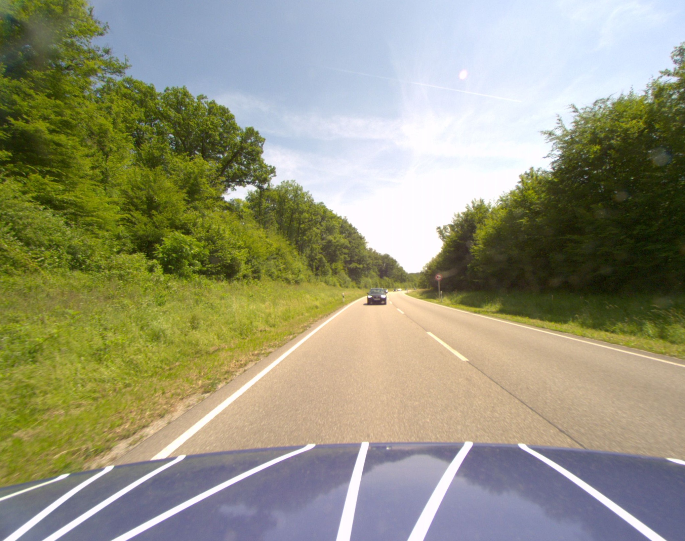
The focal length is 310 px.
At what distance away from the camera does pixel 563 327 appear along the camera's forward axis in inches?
461

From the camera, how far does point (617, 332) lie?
30.4 feet

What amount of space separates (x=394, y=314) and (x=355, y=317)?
2.73 meters

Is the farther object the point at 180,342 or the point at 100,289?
the point at 100,289

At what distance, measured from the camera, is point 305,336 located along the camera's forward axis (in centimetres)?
1078

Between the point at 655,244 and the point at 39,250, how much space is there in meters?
24.8

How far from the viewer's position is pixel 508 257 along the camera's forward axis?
27.9 meters

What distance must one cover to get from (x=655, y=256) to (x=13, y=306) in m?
21.1

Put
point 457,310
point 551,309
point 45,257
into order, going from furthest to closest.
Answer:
point 457,310, point 551,309, point 45,257

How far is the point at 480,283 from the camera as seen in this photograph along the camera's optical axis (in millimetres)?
35604

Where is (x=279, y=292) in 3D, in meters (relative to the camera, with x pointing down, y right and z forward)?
(1.86, -5.13, 25.86)

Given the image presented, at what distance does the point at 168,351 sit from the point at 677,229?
19.1 m

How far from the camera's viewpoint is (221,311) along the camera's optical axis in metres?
14.0

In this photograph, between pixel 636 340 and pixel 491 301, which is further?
pixel 491 301

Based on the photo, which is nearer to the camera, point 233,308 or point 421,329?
point 421,329

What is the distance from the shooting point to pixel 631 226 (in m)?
13.5

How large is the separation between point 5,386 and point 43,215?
10100 mm

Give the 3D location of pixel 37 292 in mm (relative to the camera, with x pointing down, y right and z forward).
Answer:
(619, -8097, 8844)

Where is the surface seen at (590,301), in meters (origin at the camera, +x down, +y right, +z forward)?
(1.58, 12.80, 14.70)

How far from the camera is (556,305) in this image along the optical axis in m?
16.0

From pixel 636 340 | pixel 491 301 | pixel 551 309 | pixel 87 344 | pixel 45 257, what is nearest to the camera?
pixel 87 344

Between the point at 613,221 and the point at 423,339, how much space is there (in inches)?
480

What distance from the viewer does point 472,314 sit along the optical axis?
57.1ft
